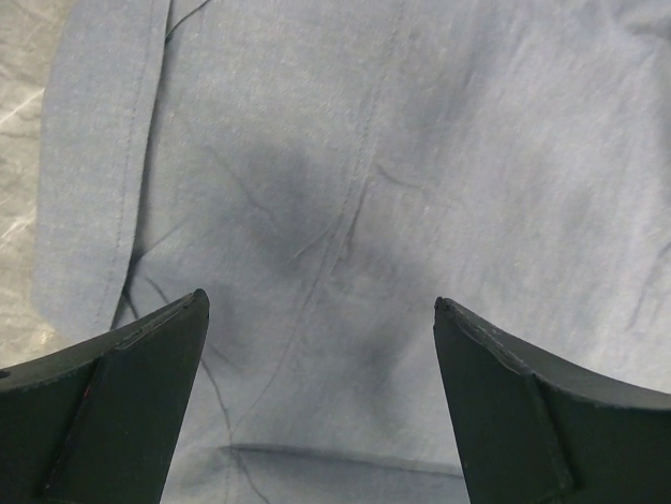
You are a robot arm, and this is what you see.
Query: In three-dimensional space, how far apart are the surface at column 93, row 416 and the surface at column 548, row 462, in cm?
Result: about 8.4 centimetres
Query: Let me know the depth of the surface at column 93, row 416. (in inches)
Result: about 3.2 inches
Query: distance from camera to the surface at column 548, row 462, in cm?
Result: about 6.9 centimetres
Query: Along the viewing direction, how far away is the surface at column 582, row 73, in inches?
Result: about 8.6 inches
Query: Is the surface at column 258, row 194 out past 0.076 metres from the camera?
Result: yep
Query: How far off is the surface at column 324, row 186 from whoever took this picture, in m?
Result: about 0.196 metres
